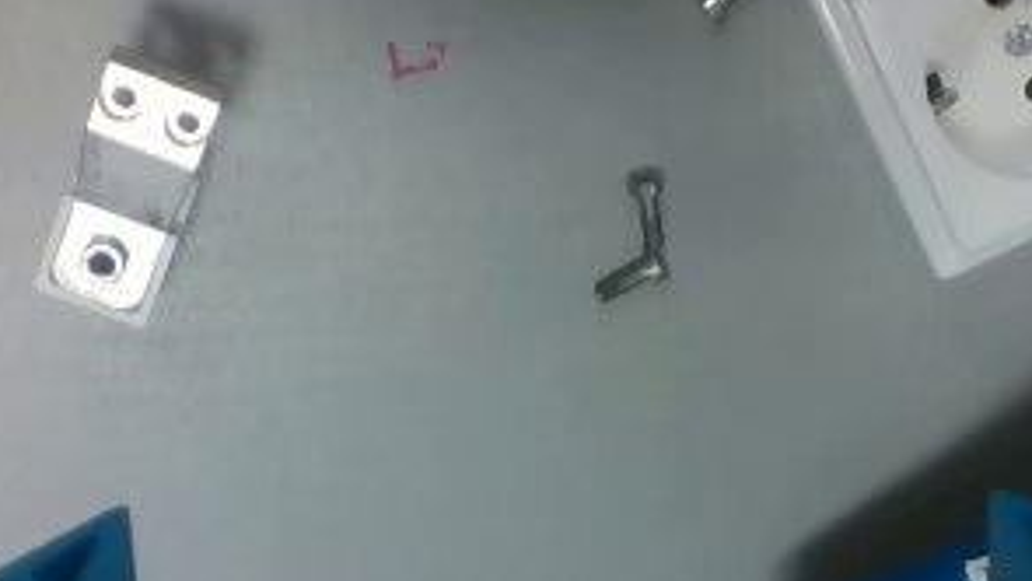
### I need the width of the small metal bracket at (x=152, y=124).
2.2 centimetres

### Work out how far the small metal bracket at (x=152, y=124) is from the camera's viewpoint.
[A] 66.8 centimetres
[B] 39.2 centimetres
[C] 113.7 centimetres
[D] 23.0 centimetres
B

